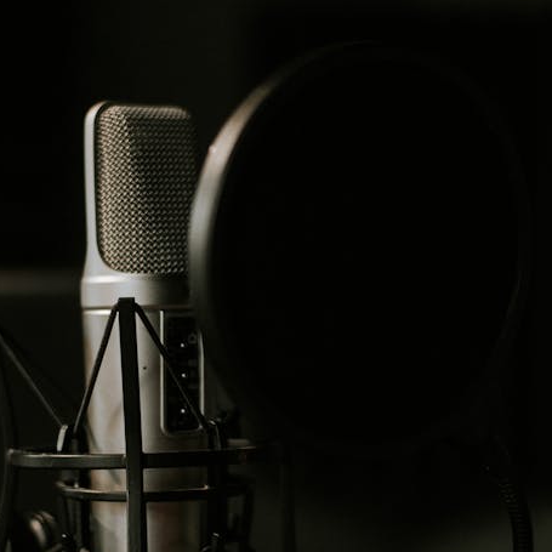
Given the spot at pixel (453, 3) and the microphone located at (168, 417), return the one farther from the camera.
1. the microphone located at (168, 417) 2. the spot at pixel (453, 3)
2.
From where this photo was taken, how far away is the pop filter?
1. 85.2 cm 2. 43.7 cm 3. 324.9 cm 4. 166.4 cm
1.
what depth is the spot at pixel (399, 353) at
1. 36.8 cm 2. 56.0 cm 3. 129.5 cm 4. 85.2 cm
4.
